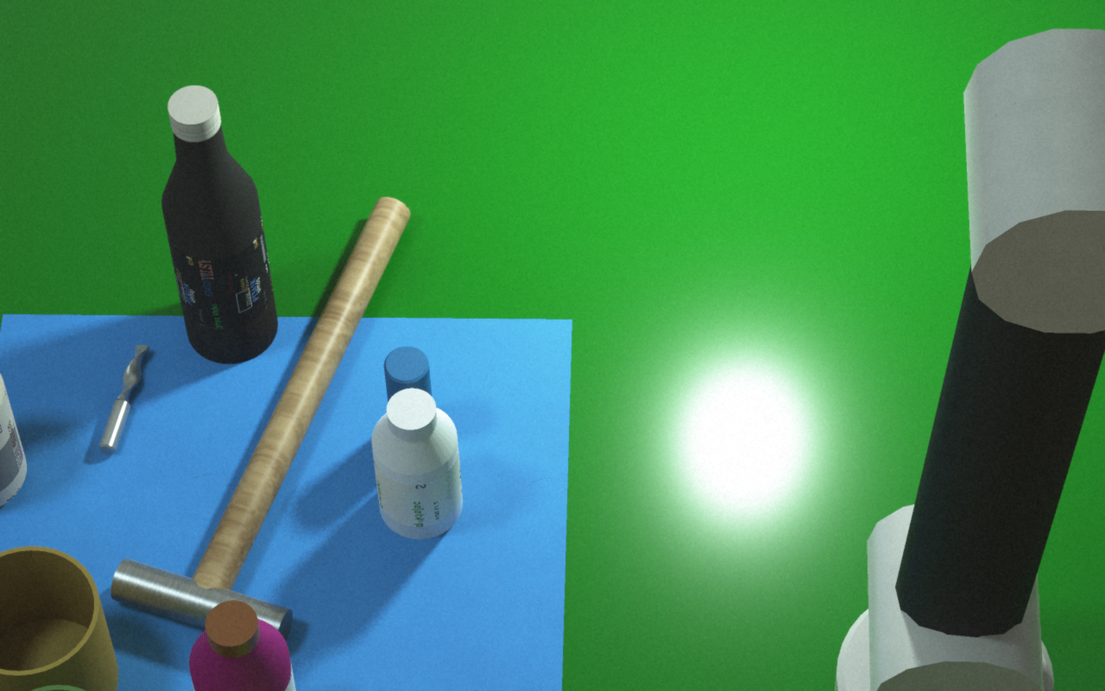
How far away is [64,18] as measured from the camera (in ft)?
7.440

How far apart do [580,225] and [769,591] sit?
30.6 centimetres

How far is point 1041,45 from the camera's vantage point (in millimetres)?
1509

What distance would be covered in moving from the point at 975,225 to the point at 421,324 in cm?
67.9

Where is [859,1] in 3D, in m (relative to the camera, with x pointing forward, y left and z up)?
(2.262, -0.216, 0.242)

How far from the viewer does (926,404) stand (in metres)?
2.068

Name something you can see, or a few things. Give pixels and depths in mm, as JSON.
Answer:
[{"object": "bottle", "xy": [417, 466], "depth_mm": 1954}, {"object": "hammer", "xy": [272, 447], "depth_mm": 2029}]

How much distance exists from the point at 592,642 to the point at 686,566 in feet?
0.261

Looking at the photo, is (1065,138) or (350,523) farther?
(350,523)

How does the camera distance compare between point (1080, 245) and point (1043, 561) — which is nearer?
point (1080, 245)

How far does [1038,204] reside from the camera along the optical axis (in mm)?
1460

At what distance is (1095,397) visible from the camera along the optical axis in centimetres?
206.8

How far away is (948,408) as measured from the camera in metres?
1.659

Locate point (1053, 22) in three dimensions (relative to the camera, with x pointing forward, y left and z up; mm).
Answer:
(2247, -350, 225)

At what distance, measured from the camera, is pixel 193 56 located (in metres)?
2.245

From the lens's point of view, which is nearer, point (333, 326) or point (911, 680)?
point (911, 680)

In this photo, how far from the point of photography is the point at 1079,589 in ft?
6.523

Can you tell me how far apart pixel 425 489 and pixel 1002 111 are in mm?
584
